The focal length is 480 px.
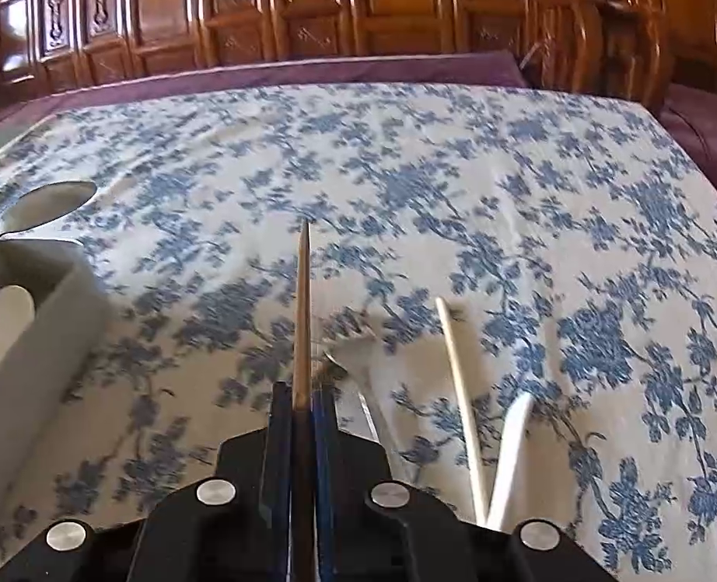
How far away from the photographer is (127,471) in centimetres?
20.9

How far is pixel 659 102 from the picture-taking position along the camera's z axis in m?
0.617

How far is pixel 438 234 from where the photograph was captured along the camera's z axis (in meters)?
0.345

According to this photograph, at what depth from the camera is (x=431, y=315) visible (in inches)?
11.21

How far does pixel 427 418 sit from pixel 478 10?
1.162 metres

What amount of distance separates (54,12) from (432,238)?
1.675 meters

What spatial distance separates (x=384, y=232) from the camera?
35.0cm

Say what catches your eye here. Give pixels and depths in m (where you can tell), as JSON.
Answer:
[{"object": "brown chopstick", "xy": [302, 318]}, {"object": "tablecloth", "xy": [537, 223], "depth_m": 0.350}]

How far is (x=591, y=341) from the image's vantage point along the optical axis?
260 mm

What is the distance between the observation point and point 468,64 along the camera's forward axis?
102.0cm

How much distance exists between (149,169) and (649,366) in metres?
0.486

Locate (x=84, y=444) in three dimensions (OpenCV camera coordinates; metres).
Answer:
(-0.146, 0.085, 0.220)

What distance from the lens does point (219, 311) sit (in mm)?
293

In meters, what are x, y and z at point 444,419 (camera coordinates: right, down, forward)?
(0.043, 0.064, 0.230)

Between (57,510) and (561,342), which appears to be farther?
(561,342)

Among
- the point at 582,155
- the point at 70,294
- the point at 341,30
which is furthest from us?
the point at 341,30

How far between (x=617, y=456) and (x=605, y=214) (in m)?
0.222

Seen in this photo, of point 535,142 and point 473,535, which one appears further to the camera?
point 535,142
